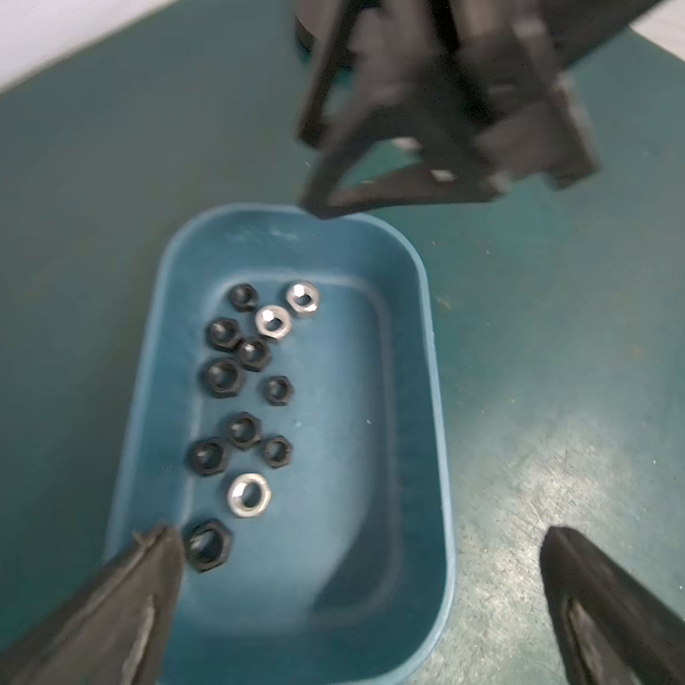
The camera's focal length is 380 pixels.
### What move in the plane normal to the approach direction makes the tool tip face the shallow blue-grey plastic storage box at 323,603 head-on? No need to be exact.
left by 2cm / down by 15cm

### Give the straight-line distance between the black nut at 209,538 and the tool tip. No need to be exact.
17cm

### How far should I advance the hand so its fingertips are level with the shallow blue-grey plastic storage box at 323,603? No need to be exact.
7cm

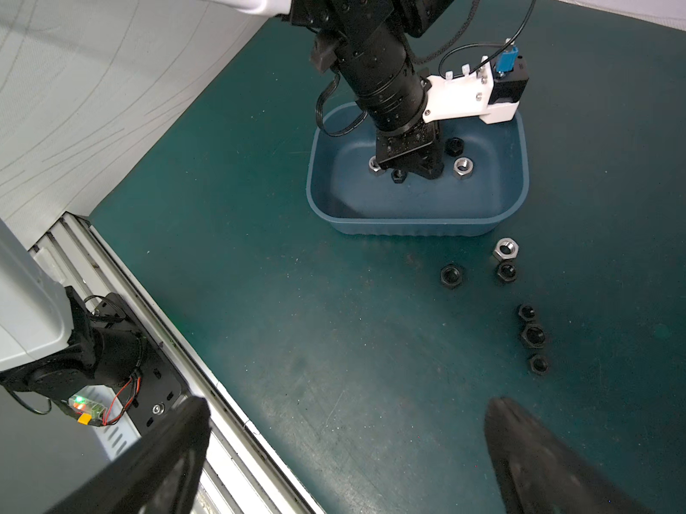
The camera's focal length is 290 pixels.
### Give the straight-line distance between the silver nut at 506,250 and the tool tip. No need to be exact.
32cm

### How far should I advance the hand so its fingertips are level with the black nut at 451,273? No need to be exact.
24cm

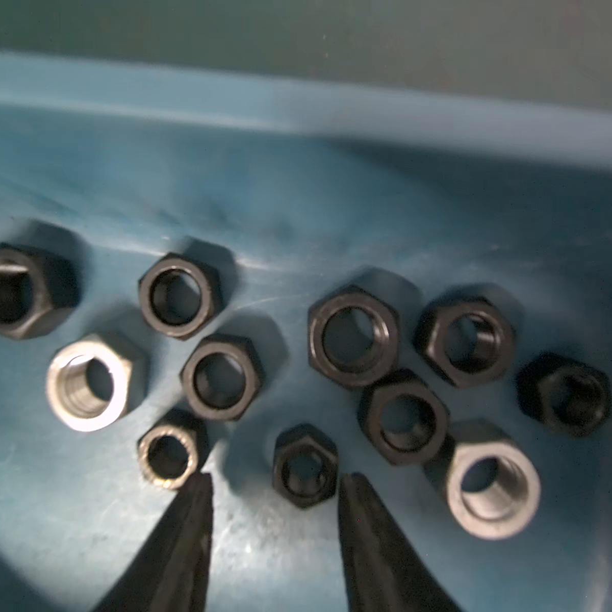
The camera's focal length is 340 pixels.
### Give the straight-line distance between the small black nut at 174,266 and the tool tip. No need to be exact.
6cm

